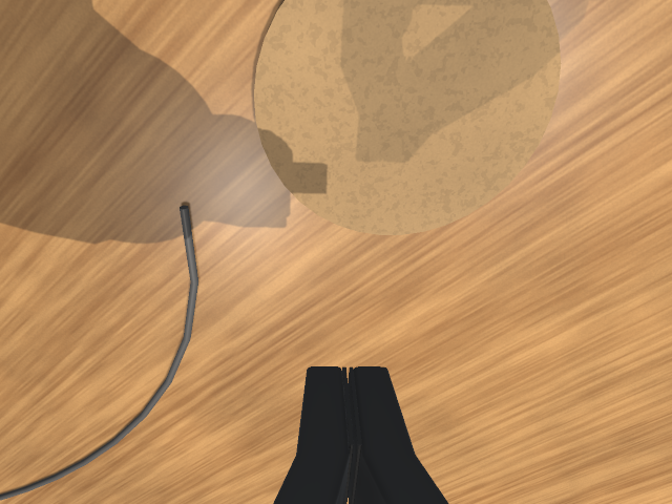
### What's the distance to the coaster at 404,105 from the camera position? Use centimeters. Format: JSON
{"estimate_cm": 14.9}

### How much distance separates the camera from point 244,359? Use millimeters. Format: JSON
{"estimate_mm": 213}

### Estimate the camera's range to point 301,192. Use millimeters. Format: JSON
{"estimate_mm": 164}

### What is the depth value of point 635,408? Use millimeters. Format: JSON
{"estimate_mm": 237}

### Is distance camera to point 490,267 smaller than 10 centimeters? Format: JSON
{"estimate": false}

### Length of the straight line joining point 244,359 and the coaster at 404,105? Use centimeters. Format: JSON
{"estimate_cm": 13.3}

